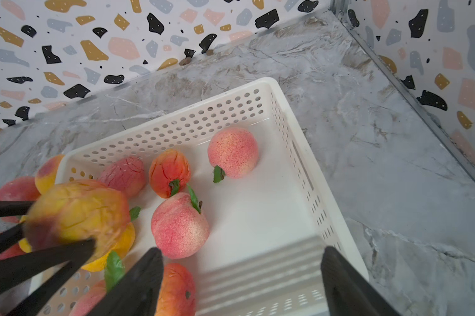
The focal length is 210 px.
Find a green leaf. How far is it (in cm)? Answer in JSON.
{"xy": [113, 269], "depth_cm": 24.9}
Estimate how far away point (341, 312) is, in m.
0.08
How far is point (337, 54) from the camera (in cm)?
40.7
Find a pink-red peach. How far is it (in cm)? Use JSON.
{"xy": [232, 151], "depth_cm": 28.3}
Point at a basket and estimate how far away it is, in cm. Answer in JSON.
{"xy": [272, 213], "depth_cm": 29.4}
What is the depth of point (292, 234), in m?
0.28
